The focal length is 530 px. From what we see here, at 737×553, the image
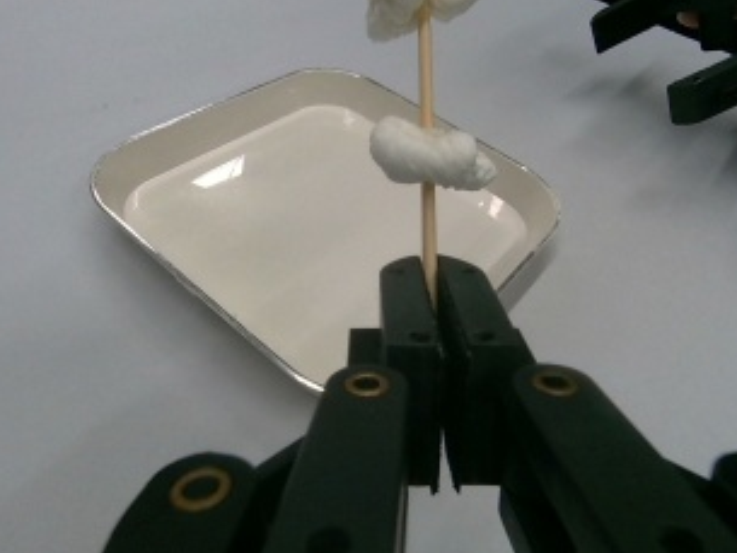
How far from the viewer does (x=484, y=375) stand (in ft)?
0.245

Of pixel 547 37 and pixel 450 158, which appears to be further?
pixel 547 37

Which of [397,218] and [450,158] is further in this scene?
[397,218]

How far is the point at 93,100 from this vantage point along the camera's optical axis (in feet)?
0.832

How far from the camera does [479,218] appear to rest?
0.778 ft

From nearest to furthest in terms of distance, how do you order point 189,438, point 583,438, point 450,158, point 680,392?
point 583,438
point 450,158
point 189,438
point 680,392

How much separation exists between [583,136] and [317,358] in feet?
0.726

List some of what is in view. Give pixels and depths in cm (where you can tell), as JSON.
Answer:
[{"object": "wooden skewer", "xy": [428, 220]}, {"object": "cream tray", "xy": [223, 163], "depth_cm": 23.5}]

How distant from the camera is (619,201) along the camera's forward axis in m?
0.267

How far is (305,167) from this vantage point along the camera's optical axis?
0.242 metres

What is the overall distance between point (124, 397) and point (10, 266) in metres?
0.070

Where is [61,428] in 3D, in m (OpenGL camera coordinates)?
(-0.088, -0.044, -0.150)

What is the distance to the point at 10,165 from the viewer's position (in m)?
0.216

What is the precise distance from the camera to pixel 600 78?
14.18 inches

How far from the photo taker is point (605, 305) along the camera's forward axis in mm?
217

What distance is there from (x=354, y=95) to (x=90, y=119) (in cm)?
12.7

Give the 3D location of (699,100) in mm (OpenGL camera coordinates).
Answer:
(154, 82, -240)

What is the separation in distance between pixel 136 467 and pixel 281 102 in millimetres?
183
